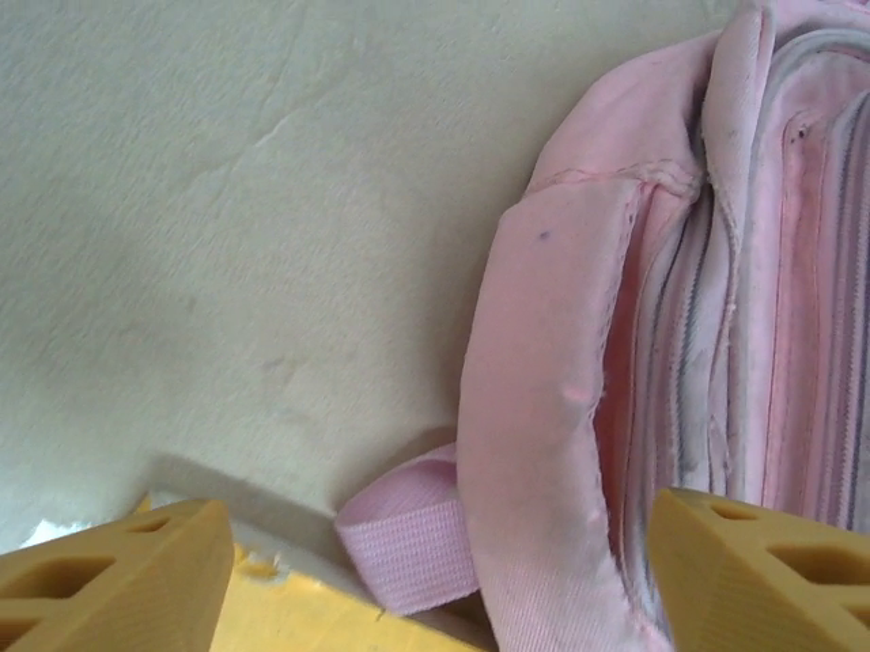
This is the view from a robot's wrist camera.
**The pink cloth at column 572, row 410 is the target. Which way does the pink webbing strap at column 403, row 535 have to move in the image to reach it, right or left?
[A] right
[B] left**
[A] right

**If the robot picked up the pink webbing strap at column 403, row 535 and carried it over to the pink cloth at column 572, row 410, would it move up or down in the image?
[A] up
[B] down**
[A] up

